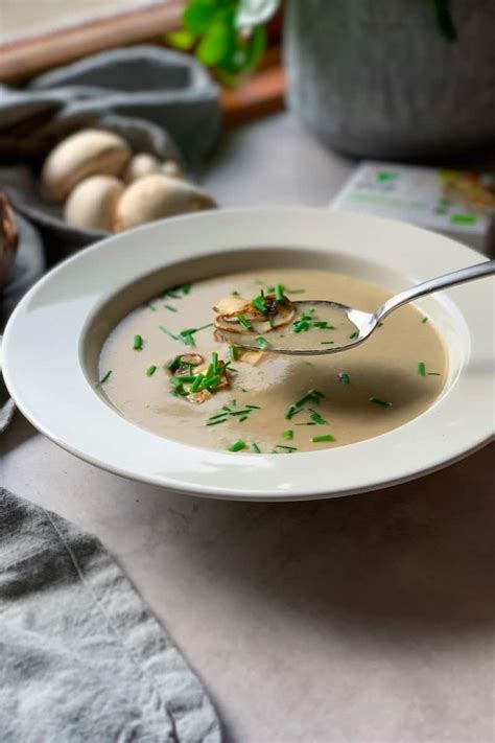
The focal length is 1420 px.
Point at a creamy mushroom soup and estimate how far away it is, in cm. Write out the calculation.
Pixel: (268, 385)
Endpoints: (99, 366), (444, 369)
Size in the image = sqrt((444 - 99)**2 + (369 - 366)**2) = 345 px
Physical size ~ 15.5 cm
Distance = focal length * physical size / size in the image = 1420 * 15.5 / 345 = 63.8 cm
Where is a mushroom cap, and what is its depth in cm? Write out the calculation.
Pixel: (158, 201)
Endpoints: (116, 209), (205, 191)
Size in the image = sqrt((205 - 116)**2 + (209 - 191)**2) = 91 px
Physical size ~ 5.0 cm
Distance = focal length * physical size / size in the image = 1420 * 5.0 / 91 = 78.0 cm
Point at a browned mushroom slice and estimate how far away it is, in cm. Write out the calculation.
Pixel: (256, 320)
Endpoints: (215, 326), (295, 315)
Size in the image = sqrt((295 - 215)**2 + (326 - 315)**2) = 81 px
Physical size ~ 3.7 cm
Distance = focal length * physical size / size in the image = 1420 * 3.7 / 81 = 64.9 cm
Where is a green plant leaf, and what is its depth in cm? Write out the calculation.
Pixel: (215, 43)
Endpoints: (204, 64), (227, 23)
Size in the image = sqrt((227 - 204)**2 + (64 - 23)**2) = 47 px
Physical size ~ 3.0 cm
Distance = focal length * physical size / size in the image = 1420 * 3.0 / 47 = 90.6 cm
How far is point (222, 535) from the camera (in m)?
0.604
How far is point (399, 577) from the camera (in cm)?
58.6
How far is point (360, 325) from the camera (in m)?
0.651
